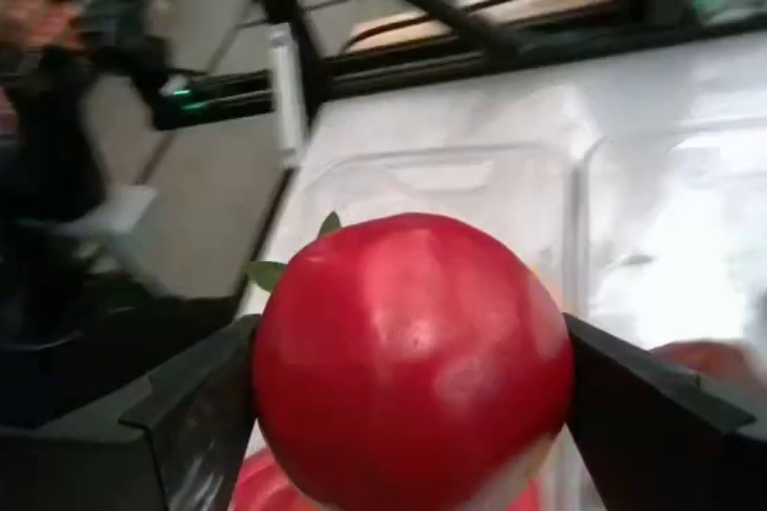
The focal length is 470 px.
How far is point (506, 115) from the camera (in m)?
0.460
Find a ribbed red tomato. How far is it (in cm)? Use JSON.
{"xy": [411, 371], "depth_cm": 7.0}
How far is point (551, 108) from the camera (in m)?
0.442
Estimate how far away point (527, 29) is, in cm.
50.4
